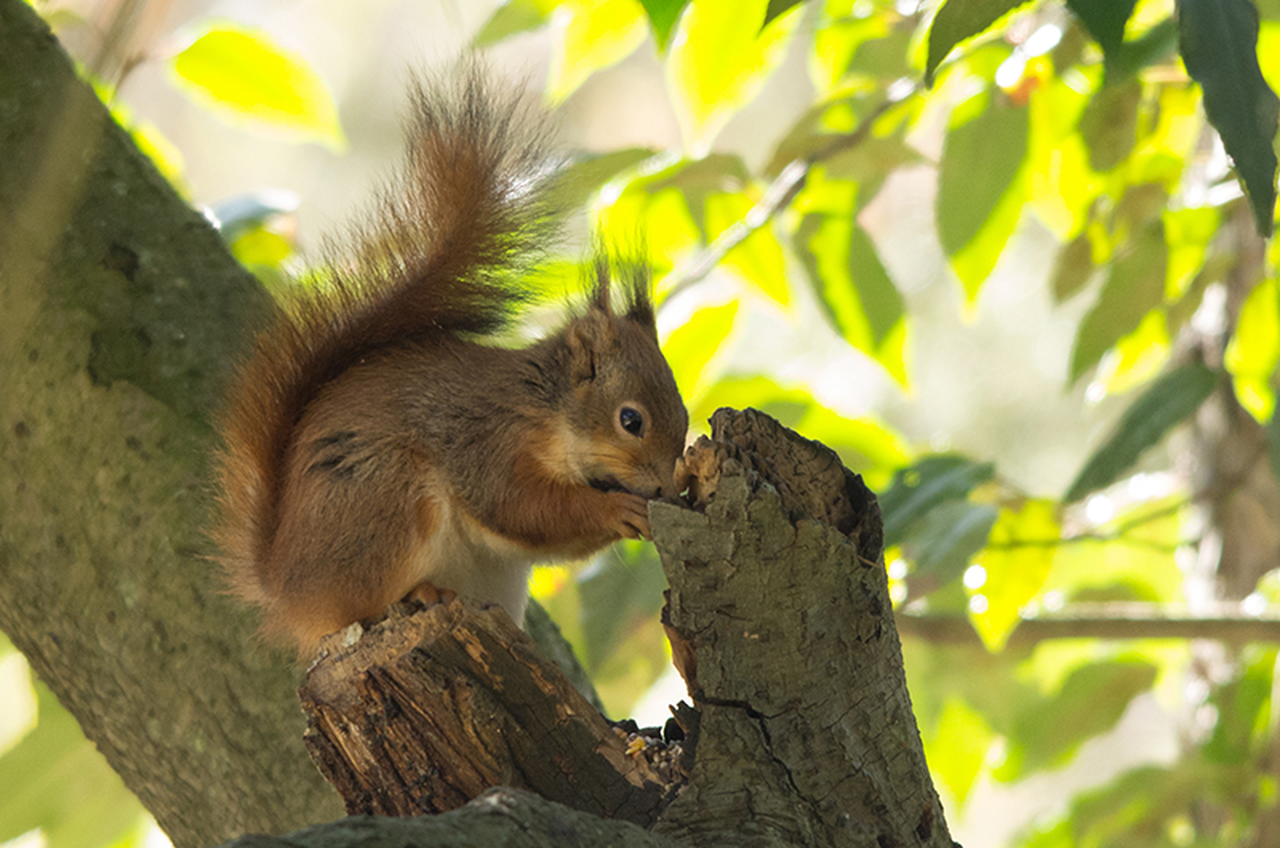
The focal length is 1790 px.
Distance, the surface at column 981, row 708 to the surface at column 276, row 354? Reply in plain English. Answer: The distance is about 42.2cm.
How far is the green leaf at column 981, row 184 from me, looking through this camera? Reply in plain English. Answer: Looks like 74.4cm.
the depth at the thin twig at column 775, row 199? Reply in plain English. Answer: The depth is 78.2cm.
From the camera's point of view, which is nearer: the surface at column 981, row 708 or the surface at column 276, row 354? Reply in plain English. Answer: The surface at column 276, row 354 is closer.
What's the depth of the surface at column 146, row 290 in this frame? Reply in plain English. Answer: Approximately 69.6cm.
